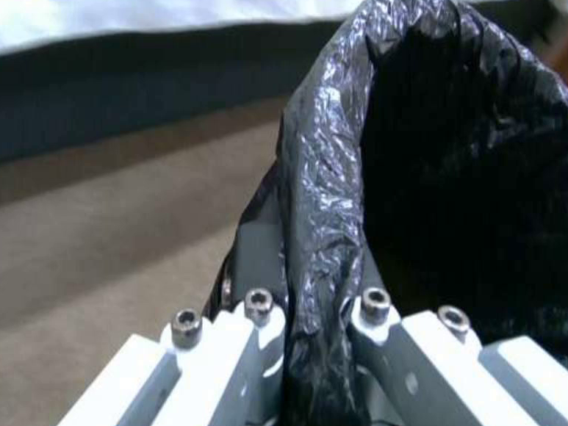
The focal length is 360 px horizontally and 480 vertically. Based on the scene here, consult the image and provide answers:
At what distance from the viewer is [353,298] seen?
0.304ft

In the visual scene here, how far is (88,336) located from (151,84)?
10.42 inches

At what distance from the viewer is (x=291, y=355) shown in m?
0.092

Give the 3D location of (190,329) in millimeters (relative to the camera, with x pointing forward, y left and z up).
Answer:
(85, 22, -21)

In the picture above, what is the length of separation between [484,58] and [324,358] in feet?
0.493

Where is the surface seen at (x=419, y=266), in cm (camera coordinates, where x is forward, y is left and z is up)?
(26.5, -9.7, -2.9)

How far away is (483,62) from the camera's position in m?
0.181

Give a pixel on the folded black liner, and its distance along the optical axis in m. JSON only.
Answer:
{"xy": [327, 196], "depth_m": 0.103}

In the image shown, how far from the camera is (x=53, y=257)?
473mm

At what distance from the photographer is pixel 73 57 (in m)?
0.282

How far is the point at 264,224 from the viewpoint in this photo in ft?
0.396

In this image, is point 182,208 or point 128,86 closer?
point 128,86

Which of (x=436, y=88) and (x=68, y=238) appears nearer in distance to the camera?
(x=436, y=88)

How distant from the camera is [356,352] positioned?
0.298ft

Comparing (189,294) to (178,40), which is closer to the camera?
(178,40)

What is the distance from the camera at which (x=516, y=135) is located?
8.08 inches

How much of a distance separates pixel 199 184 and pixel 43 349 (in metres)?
0.309
